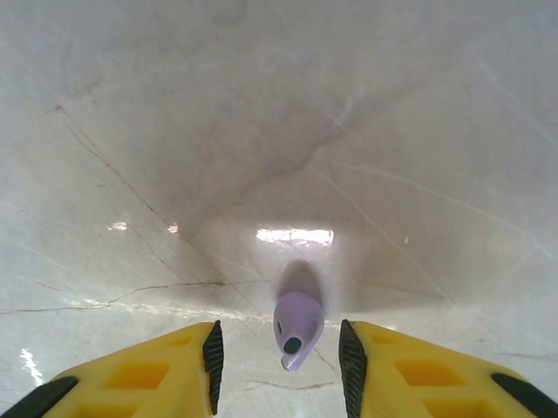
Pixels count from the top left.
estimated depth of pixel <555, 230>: 0.083 m
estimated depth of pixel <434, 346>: 0.072 m
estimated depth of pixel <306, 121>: 0.073 m
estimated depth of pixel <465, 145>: 0.074 m
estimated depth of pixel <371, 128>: 0.073 m
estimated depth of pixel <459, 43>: 0.064 m
